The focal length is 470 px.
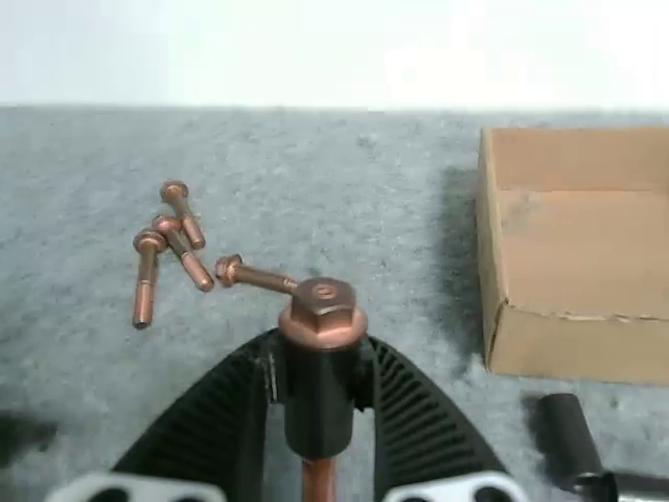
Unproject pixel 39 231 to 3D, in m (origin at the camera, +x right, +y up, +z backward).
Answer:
(-0.240, 0.015, -0.368)

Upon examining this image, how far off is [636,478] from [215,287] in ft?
0.771

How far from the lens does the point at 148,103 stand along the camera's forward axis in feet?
1.644

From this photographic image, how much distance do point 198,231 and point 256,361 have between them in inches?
9.72

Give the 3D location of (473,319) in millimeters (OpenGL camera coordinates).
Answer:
(68, -37, -256)

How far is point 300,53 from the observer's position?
0.433 meters

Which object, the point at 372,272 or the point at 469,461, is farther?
the point at 372,272

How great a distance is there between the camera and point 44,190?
0.420 m

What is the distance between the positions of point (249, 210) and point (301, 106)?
0.186 m

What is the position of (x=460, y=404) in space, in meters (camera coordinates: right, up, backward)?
(0.052, -0.070, -0.218)

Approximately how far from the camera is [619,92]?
1.305 ft

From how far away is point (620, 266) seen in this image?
27.4cm

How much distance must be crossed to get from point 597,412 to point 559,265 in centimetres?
9.7

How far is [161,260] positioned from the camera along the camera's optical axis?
1.063ft

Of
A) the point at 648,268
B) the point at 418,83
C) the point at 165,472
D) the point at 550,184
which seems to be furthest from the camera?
the point at 418,83

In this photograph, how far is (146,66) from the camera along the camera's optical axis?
0.474 metres

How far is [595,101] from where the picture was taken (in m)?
0.407

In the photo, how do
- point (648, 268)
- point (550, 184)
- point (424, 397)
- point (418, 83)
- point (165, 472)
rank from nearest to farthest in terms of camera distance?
point (165, 472)
point (424, 397)
point (648, 268)
point (550, 184)
point (418, 83)

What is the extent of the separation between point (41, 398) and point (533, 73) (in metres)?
0.421

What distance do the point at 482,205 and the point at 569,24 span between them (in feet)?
0.644

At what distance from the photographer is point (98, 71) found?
48.9 centimetres

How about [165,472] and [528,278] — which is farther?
[528,278]

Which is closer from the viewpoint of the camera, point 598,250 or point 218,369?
point 218,369
